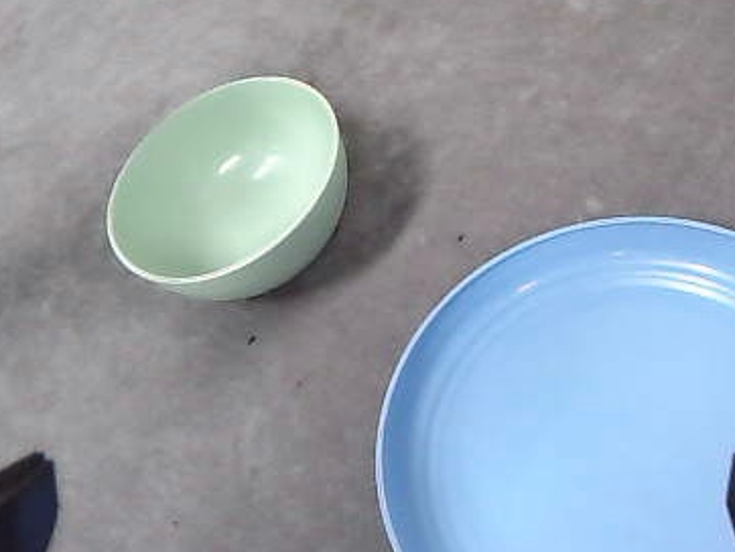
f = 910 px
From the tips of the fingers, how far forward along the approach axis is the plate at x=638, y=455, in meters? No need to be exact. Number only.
0.21

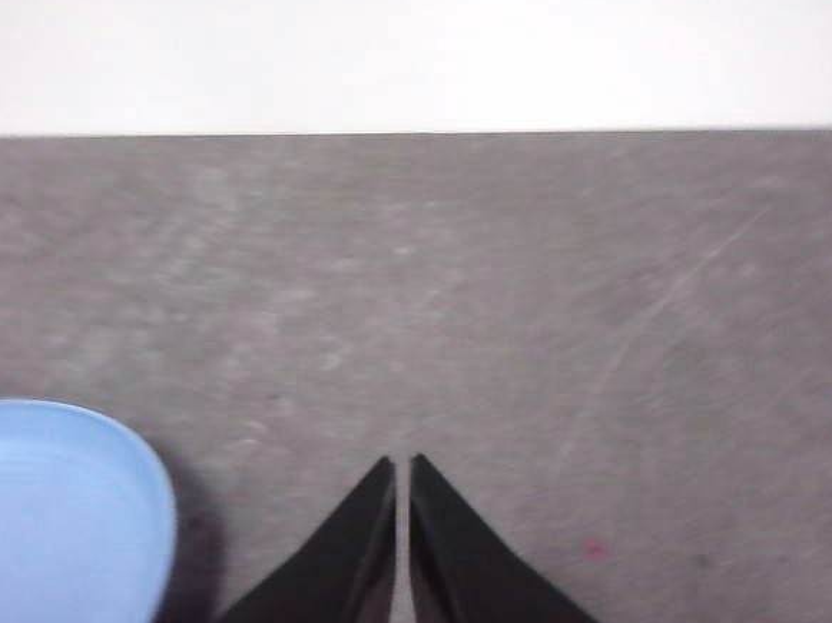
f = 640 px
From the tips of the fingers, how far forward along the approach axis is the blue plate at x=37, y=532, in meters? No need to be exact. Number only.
0.11

